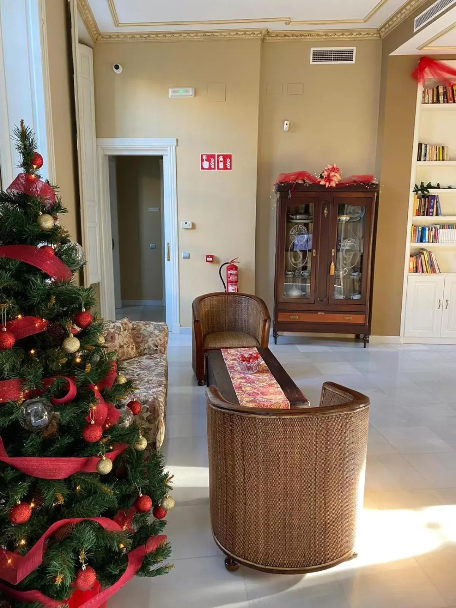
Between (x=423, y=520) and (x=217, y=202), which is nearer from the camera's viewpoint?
(x=423, y=520)

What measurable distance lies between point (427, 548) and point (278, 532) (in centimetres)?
82

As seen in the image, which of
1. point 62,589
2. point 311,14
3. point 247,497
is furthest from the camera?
point 311,14

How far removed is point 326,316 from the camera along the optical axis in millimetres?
5262

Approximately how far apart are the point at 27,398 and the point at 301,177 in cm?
440

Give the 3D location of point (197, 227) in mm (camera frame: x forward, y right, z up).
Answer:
(5484, -377, 959)

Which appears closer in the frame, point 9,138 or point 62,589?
point 62,589

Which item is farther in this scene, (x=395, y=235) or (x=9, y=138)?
(x=395, y=235)

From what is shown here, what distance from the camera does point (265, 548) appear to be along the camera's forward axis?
1741 millimetres

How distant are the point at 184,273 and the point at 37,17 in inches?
129

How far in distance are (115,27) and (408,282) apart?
4.47m

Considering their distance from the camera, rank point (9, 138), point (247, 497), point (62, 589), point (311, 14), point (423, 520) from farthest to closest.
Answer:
point (311, 14)
point (9, 138)
point (423, 520)
point (247, 497)
point (62, 589)

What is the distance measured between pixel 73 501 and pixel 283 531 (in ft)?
2.76

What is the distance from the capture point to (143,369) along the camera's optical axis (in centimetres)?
307

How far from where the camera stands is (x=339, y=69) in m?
5.23

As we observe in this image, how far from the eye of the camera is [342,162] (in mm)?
5430

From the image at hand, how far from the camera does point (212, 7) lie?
4.46m

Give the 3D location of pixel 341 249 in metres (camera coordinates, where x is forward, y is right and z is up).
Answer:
(5.27, 1.36, 0.66)

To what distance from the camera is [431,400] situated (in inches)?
148

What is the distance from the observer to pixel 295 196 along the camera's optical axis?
5.08 m

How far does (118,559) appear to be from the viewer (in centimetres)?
142

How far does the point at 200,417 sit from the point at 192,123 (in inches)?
141

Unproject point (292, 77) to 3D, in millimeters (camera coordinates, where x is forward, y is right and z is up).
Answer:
(5262, 766, 2706)
